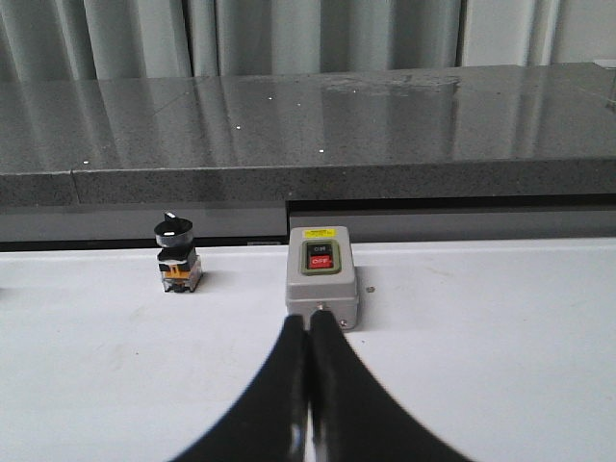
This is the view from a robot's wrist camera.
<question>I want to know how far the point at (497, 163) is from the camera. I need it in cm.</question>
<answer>48.5 centimeters</answer>
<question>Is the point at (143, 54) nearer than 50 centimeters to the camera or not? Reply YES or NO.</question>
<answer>NO</answer>
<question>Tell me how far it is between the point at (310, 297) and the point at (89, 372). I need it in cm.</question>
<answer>18.0 centimeters</answer>
